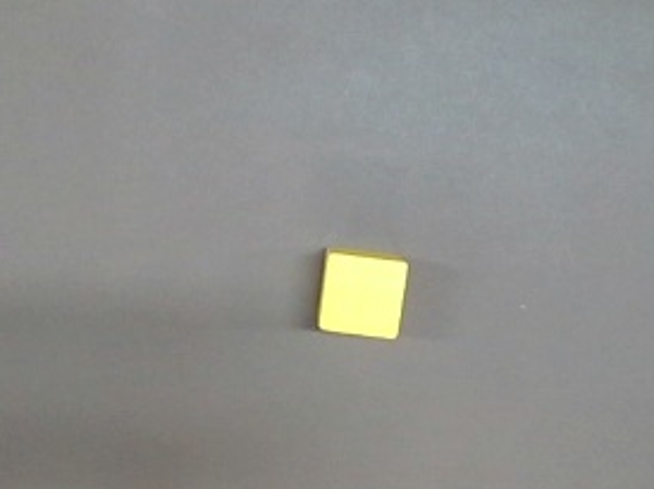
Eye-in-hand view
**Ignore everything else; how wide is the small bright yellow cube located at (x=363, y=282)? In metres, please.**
For the small bright yellow cube located at (x=363, y=282), the width is 0.050 metres.

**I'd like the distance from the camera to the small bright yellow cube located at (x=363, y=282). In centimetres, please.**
In camera coordinates, the small bright yellow cube located at (x=363, y=282) has a depth of 58.5 centimetres.

